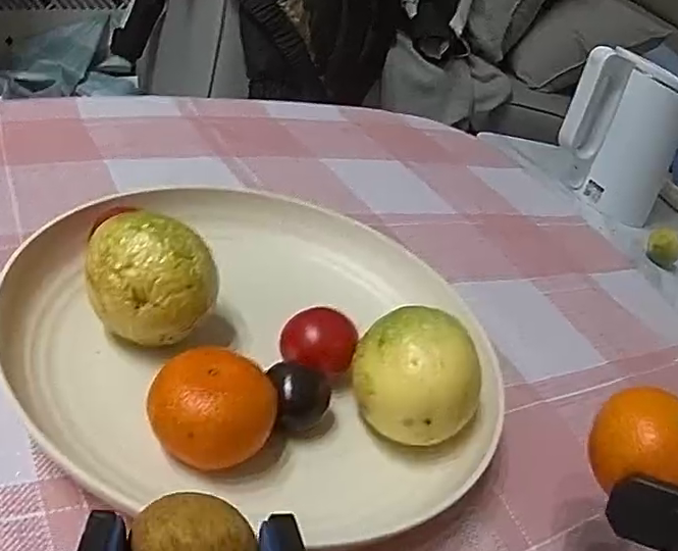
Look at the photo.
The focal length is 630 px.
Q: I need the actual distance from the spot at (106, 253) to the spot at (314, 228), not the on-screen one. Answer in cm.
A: 12.3 centimetres.
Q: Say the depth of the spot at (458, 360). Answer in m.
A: 0.209 metres.
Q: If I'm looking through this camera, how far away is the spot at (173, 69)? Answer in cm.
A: 118.0 centimetres.
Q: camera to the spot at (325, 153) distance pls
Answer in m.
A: 0.448 metres.
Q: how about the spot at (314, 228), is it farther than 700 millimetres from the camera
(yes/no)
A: No.
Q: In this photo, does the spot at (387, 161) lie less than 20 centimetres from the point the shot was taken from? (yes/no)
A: No.
